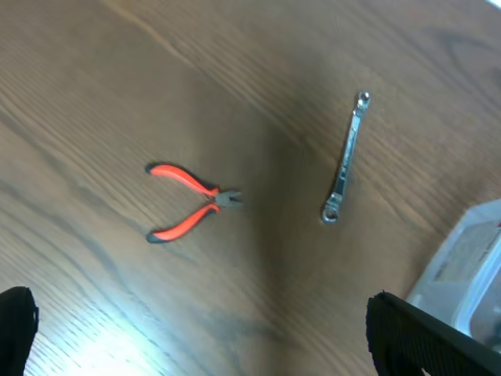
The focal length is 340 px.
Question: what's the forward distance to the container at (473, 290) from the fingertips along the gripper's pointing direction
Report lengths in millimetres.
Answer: approximately 140 millimetres

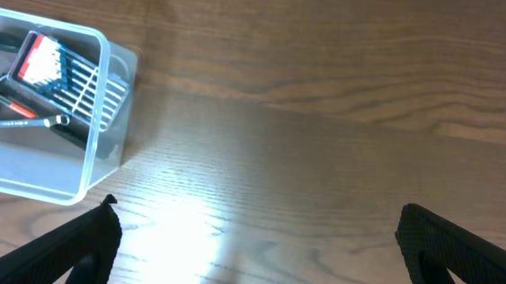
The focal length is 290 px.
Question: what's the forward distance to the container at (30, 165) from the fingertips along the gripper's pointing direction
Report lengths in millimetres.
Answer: approximately 261 millimetres

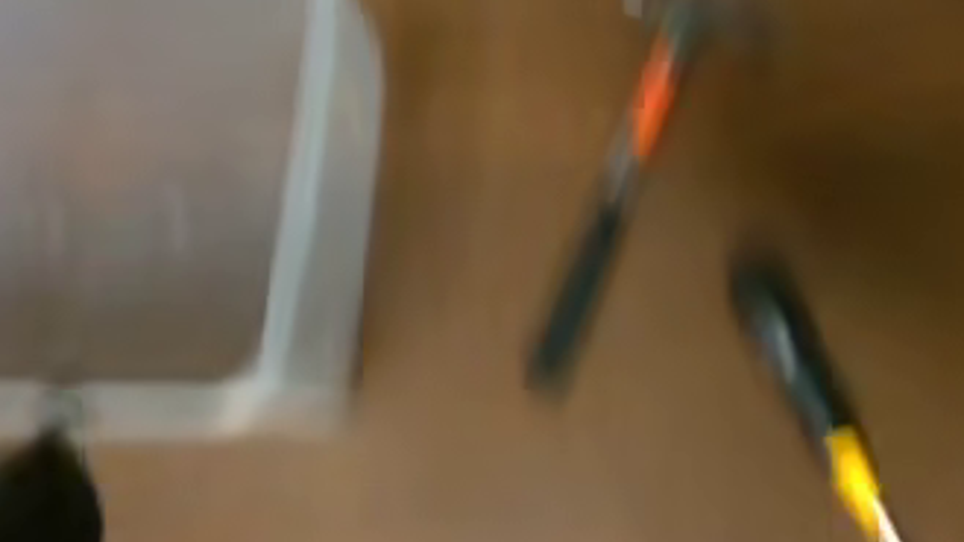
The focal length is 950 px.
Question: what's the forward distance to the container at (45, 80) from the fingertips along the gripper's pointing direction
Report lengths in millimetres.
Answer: approximately 347 millimetres

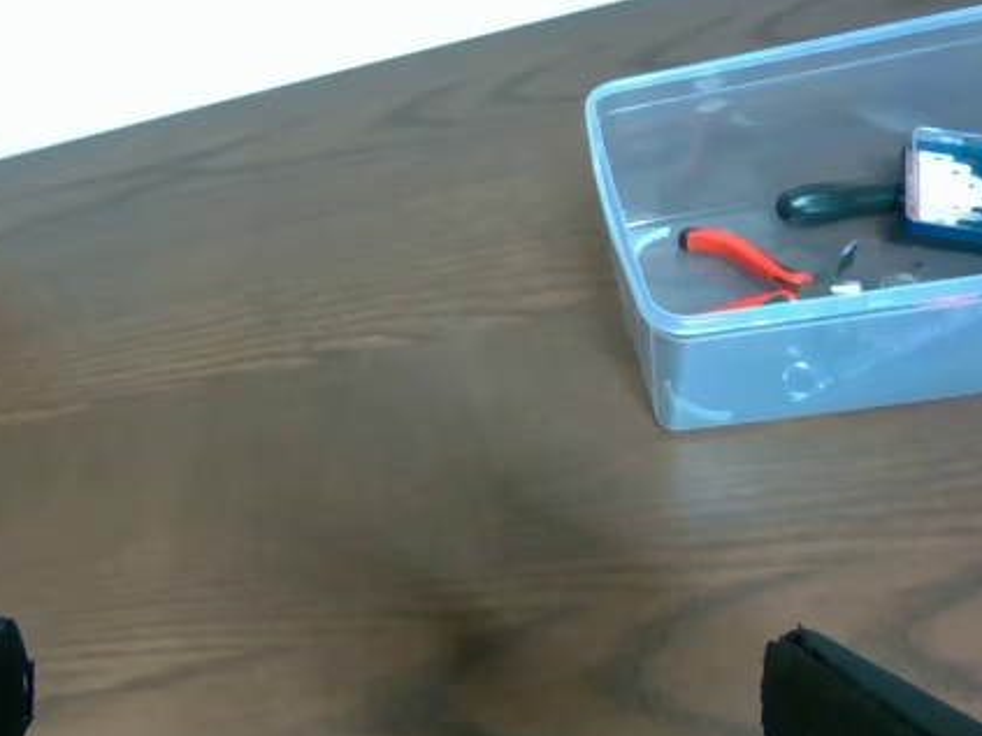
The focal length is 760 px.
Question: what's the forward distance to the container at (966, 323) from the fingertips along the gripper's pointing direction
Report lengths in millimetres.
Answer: approximately 229 millimetres

